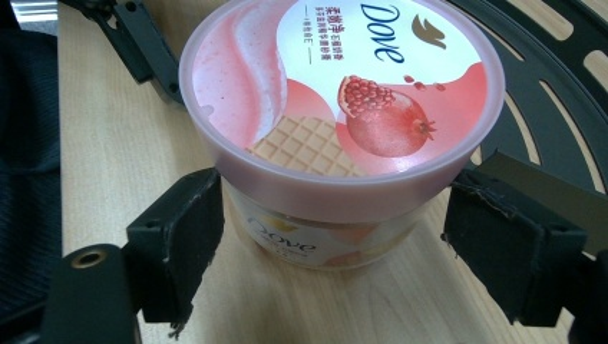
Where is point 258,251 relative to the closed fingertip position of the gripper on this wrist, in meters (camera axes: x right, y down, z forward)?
(-0.030, 0.032, 0.037)

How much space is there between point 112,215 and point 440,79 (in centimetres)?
15.1

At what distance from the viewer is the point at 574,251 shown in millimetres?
61

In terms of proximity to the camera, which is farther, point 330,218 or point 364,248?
point 364,248

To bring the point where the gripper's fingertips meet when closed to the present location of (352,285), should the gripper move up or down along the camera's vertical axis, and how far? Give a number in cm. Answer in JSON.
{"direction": "down", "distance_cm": 4.8}

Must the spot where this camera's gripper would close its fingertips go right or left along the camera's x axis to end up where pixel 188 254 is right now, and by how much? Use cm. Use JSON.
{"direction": "left", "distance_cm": 3.4}

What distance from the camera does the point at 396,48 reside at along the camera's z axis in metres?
0.083

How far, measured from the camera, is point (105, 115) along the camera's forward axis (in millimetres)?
175

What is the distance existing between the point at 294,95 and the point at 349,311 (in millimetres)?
108

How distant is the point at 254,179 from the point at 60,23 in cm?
22.6

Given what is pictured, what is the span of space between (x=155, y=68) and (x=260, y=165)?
0.065m

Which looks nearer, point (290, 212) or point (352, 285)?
point (290, 212)

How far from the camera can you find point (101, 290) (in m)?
0.051

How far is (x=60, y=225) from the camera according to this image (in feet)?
0.604

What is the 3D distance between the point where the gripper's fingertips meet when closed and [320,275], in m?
0.056

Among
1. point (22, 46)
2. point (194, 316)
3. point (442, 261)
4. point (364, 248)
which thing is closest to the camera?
point (364, 248)

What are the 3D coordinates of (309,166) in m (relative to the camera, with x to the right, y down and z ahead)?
(0.001, -0.001, 0.065)

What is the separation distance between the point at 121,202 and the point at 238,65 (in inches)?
4.37

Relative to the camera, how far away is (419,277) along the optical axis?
0.504 ft

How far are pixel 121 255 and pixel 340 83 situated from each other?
6.0cm

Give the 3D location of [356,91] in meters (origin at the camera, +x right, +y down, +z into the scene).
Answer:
(0.013, -0.020, 0.076)

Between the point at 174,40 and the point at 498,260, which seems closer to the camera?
the point at 498,260

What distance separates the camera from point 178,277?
0.065 m

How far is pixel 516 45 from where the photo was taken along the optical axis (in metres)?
0.258

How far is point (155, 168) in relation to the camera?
6.43 inches

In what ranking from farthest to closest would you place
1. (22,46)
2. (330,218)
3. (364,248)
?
(22,46) → (364,248) → (330,218)

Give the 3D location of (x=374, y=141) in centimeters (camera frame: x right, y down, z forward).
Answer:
(1.6, -0.7, 6.8)
